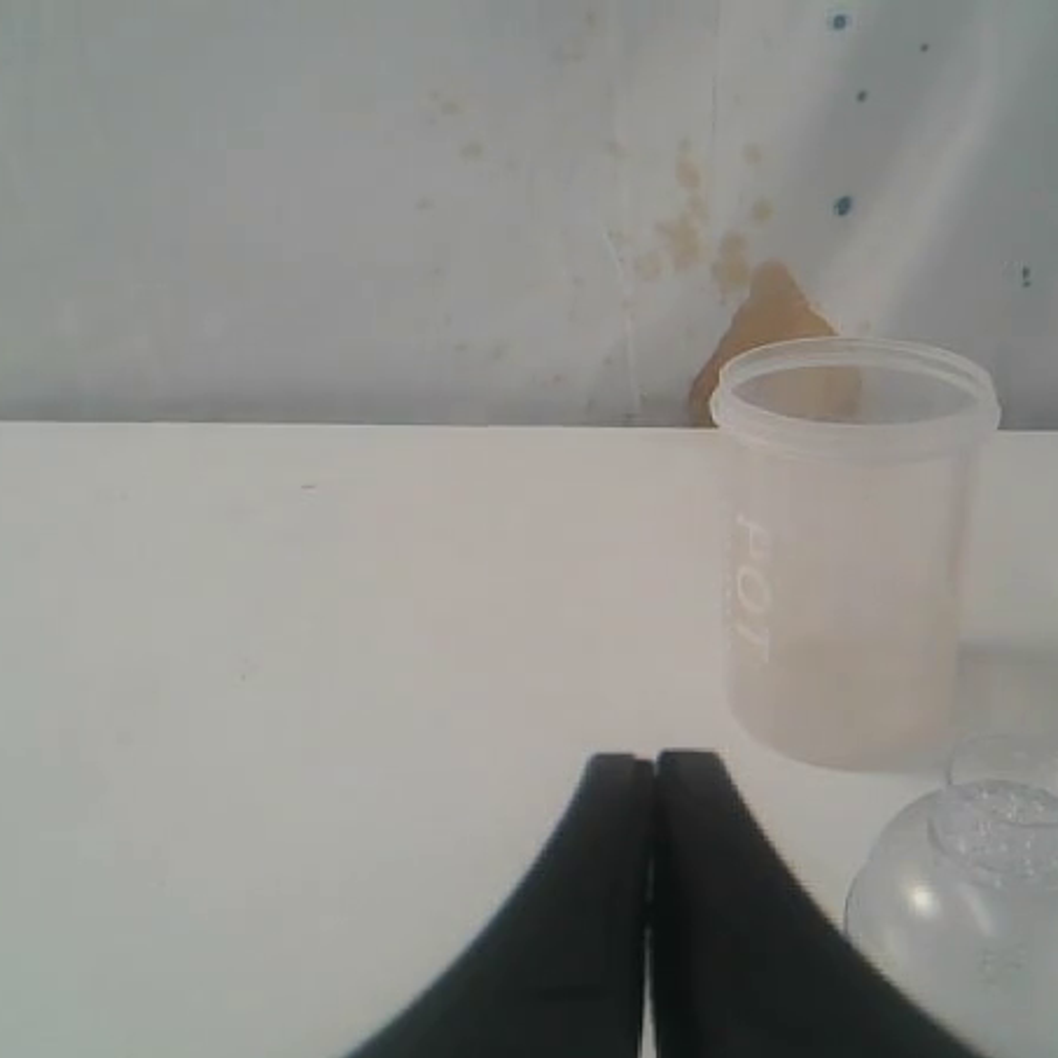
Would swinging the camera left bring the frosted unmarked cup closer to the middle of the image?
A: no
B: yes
A
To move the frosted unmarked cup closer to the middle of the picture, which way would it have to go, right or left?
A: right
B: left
B
